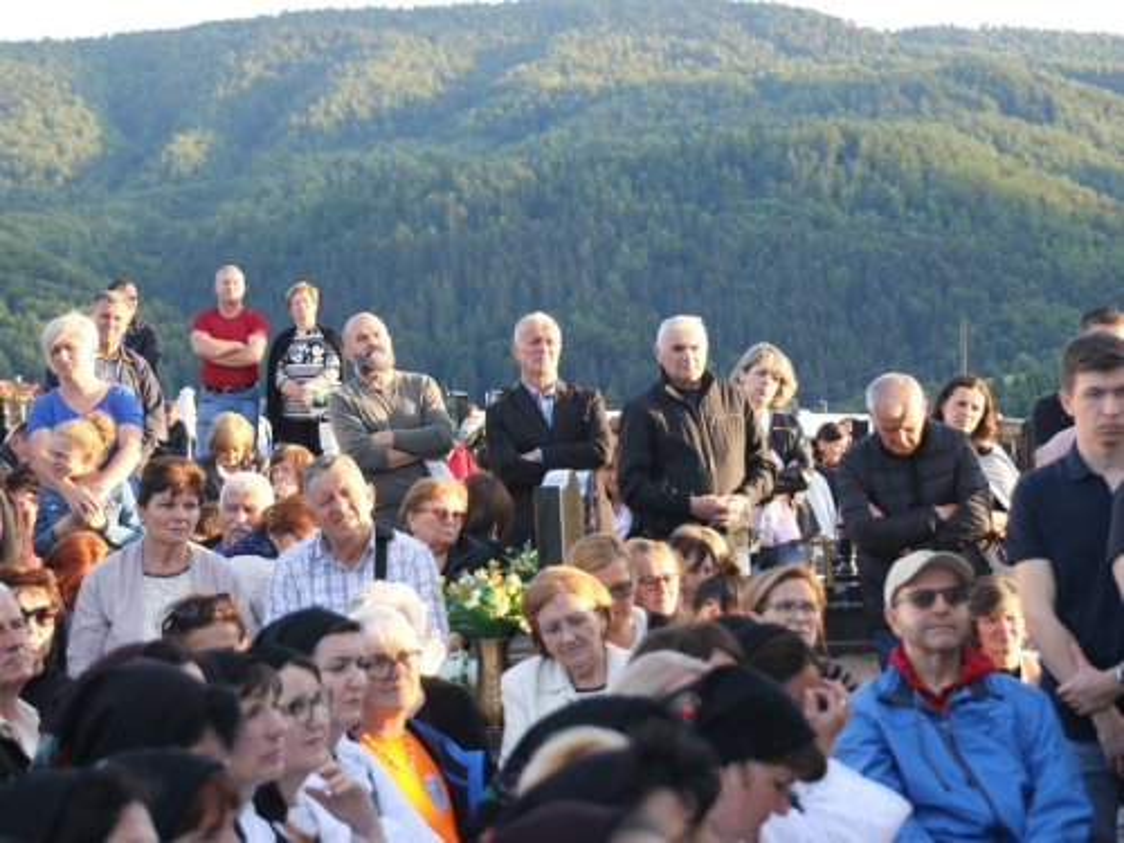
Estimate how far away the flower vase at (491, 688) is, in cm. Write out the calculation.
Endpoints: (490, 638), (490, 728)
Actual size ≈ 34.1 cm
Apparent size = 728 - 638 = 90 px
Focal length ≈ 2060 px
Depth = focal length * actual size / apparent size = 2060 * 34.1 / 90 = 780.5 cm
